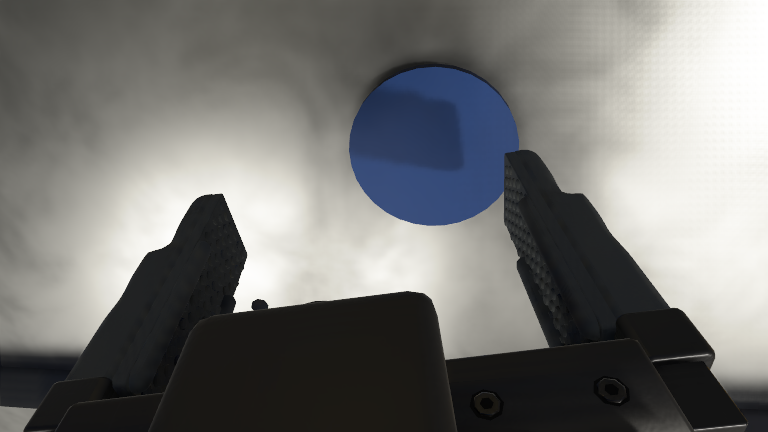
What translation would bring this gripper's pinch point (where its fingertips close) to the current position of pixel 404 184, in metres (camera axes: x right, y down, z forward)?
(0.015, -0.010, 0.037)

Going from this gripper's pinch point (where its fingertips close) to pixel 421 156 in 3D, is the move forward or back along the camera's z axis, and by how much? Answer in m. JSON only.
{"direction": "forward", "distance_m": 0.030}

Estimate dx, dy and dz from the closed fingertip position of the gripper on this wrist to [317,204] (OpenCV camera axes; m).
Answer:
(-0.026, -0.002, 0.055)

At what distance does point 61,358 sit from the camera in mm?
299

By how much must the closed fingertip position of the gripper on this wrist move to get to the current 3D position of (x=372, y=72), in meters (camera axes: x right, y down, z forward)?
(0.001, -0.054, 0.021)

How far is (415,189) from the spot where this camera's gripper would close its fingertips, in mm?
43

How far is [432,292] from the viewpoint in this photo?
9.10 inches

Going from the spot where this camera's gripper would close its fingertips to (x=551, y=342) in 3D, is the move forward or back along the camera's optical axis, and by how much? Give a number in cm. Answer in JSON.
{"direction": "back", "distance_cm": 4.6}

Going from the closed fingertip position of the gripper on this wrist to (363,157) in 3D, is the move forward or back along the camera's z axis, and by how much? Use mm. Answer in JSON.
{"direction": "forward", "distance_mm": 33}

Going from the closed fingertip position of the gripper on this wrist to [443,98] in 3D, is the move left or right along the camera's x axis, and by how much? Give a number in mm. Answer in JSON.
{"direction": "right", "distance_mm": 29}

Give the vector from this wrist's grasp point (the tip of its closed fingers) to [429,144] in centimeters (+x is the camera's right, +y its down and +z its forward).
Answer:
(2.4, -2.6, 2.7)

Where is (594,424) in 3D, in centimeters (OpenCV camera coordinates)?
(2.8, 2.8, 6.1)

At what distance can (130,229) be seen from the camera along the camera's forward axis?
0.24 metres

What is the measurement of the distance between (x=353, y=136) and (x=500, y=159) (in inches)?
2.41

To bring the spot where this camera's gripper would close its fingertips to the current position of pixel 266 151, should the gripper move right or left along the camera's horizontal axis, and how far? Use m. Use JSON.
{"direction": "left", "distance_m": 0.047}

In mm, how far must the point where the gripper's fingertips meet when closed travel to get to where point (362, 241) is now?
65

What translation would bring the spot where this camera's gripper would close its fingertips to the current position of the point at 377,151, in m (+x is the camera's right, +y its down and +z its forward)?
(0.003, -0.024, 0.031)

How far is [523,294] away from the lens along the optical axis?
0.22 metres

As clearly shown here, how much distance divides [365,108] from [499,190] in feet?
0.22

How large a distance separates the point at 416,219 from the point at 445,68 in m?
0.07
